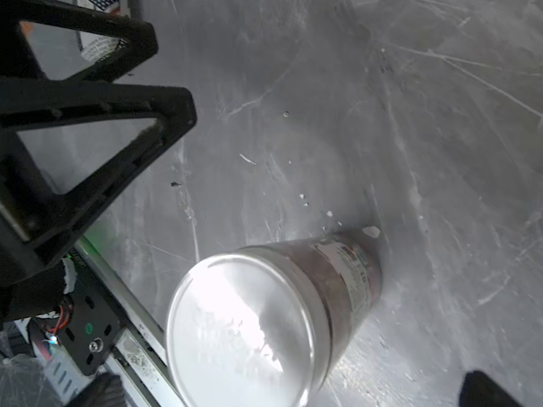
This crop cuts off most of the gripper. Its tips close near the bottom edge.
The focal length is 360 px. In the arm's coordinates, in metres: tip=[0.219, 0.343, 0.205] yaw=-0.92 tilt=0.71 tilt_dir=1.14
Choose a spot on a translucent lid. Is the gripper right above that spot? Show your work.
Translucent lid: pixel (245, 344)
Where the gripper would land: (316, 360)
Error right in the picture ≈ -0.025 m
Error up in the picture ≈ 0.003 m
Picture right, in the arm's axes = (cos(yaw), sin(yaw)) = (cos(-0.92), sin(-0.92)) = (0.606, -0.796)
Picture up, in the arm's axes = (-sin(yaw), cos(yaw)) = (0.796, 0.606)
Move = error right * picture right + error up * picture up = -0.025 * (0.606, -0.796) + 0.003 * (0.796, 0.606) = (-0.013, 0.022) m
Target = tip + move = (0.219, 0.343) + (-0.013, 0.022) = (0.206, 0.365) m
Distance to move = sqrt((-0.013)^2 + 0.022^2) = 0.026 m
Lined up (within 0.02 m)? 0.026 >= 0.02, so no
